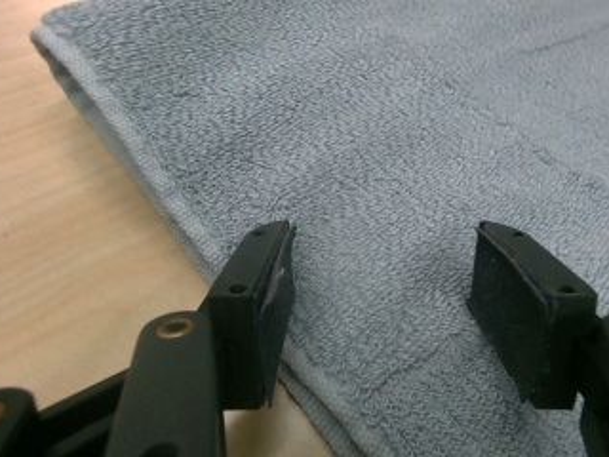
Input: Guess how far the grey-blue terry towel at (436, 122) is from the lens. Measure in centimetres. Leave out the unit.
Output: 14.4
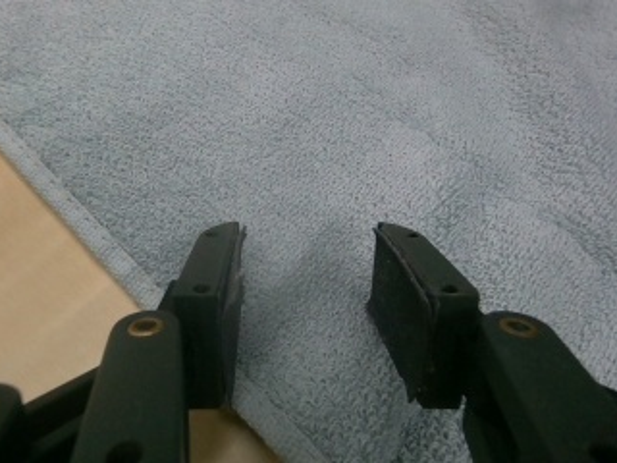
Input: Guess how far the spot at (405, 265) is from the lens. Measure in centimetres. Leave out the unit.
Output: 8.4
